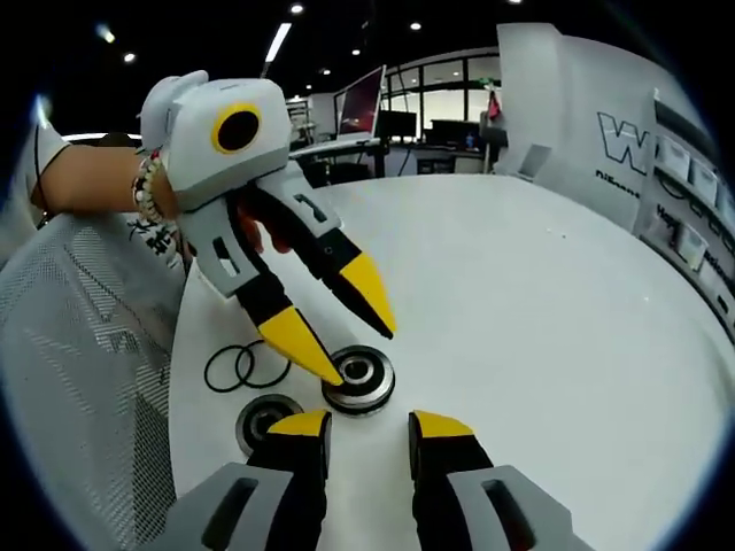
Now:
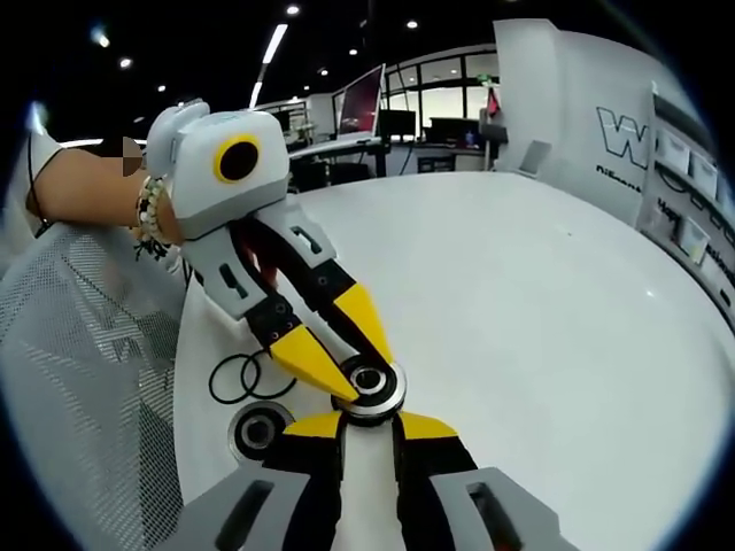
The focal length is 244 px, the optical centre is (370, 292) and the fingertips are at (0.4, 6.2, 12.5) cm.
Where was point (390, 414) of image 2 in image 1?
[377, 405]
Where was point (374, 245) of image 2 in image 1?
[371, 242]
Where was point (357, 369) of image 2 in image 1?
[347, 359]
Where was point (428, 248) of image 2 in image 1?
[424, 246]
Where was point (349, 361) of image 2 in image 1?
[339, 351]
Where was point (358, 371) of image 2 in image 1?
[348, 362]
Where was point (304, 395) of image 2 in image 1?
[296, 385]
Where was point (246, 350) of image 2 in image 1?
[241, 341]
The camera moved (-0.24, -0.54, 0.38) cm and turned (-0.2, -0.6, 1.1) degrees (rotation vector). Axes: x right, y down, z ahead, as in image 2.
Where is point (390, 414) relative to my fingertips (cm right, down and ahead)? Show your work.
Match in image 1: (377, 405)
Lens distortion: too large to triangulate
Depth ≈ 12.0 cm
Right of the camera ≈ 1.0 cm
Down from the camera ≈ 6.6 cm
Offset = (right, down, depth) − fingertips = (1.0, 6.6, 12.0) − (0.4, 6.2, 12.5) = (0.6, 0.4, -0.5) cm
Between the fingers? yes
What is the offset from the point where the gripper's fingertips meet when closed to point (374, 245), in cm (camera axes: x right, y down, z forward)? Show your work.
Match in image 1: (371, 242)
Lens distortion: small
With the camera's turn undone = (371, 242) rotated by (0.2, 0.6, -1.1) degrees = (373, 241)
Shift in y = 241 − 245 = -4 px, too small to triangulate
Depth ≈ 29.4 cm
Right of the camera = (x − centre x) × depth / focal length = (374 − 370) × 29.4 / 244 = 0.5 cm
Down from the camera = (y − centre y) × depth / focal length = (245 − 292) × 29.4 / 244 = -5.7 cm
Offset = (right, down, depth) − fingertips = (0.5, -5.7, 29.4) − (0.4, 6.2, 12.5) = (0.1, -11.9, 16.9) cm
Between the fingers? no
